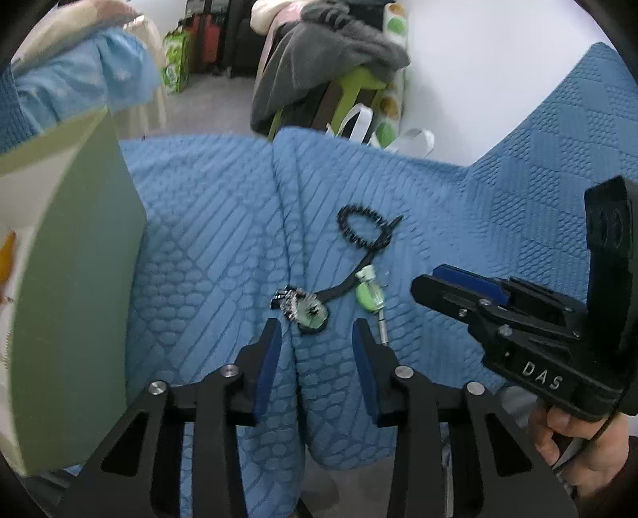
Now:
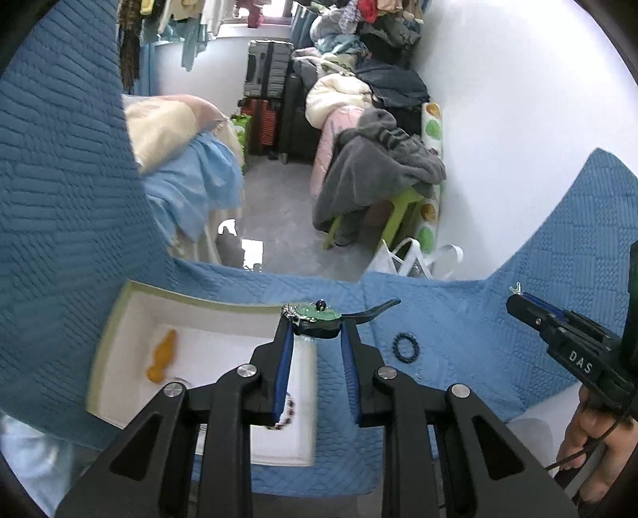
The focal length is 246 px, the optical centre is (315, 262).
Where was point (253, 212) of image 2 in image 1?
[186, 124]
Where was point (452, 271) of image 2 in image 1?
[421, 156]
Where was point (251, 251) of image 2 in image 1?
hidden
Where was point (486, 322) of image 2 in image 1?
[475, 221]
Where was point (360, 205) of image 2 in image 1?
[301, 91]
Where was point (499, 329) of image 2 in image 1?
[494, 233]
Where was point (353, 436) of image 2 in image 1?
hidden
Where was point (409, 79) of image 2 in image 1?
out of view
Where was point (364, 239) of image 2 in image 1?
hidden
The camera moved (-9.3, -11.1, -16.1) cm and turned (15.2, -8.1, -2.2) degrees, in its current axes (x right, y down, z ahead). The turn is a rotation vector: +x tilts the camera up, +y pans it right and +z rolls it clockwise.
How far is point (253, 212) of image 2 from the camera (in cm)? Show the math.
Match in image 1: (186, 124)
Lens distortion: too large to triangulate
Depth: about 118.5 cm
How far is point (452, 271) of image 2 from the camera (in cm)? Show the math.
Match in image 1: (421, 156)
Lens distortion: too large to triangulate
Depth: about 62.4 cm
